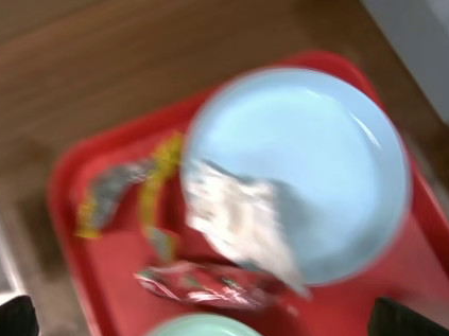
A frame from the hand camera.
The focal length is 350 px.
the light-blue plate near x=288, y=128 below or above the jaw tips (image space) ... above
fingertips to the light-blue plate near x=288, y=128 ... 24 cm
